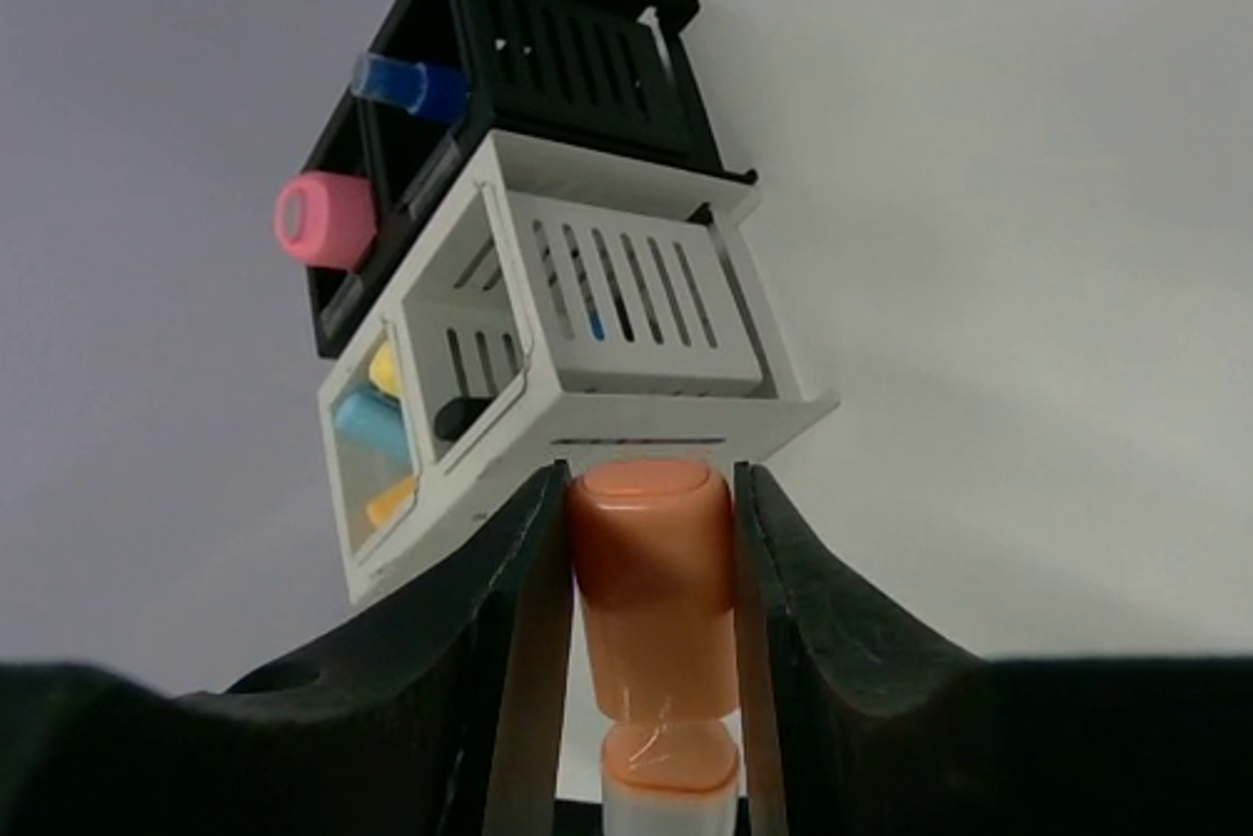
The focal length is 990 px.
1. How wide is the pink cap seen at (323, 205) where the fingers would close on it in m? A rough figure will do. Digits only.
0.04
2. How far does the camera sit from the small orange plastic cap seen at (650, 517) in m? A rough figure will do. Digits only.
0.13
